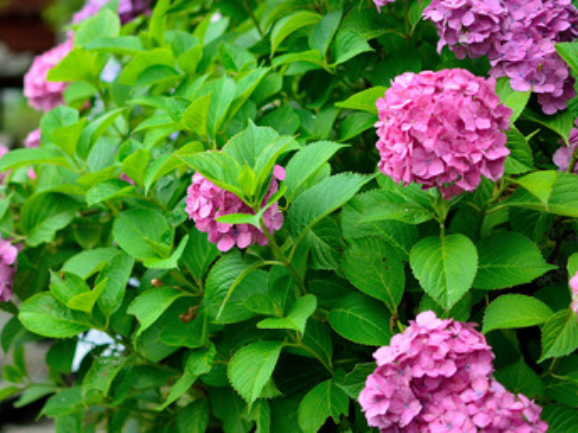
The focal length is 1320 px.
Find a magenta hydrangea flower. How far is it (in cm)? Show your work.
Location: (442, 130)
Endpoints: (376, 123), (506, 137)
Size in pixels = sqrt((506 - 376)^2 + (137 - 123)^2) = 131 px
Physical size ≈ 14.7 cm
Depth = focal length * physical size / size in pixels = 1320 * 14.7 / 131 = 148.1 cm
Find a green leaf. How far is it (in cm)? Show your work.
Location: (508, 261)
Endpoints: (479, 265), (543, 256)
Size in pixels = sqrt((543 - 479)^2 + (265 - 256)^2) = 65 px
Physical size ≈ 7.8 cm
Depth = focal length * physical size / size in pixels = 1320 * 7.8 / 65 = 158.4 cm
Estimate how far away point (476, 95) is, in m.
1.49
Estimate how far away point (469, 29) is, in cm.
170.2
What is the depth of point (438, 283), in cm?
153.5
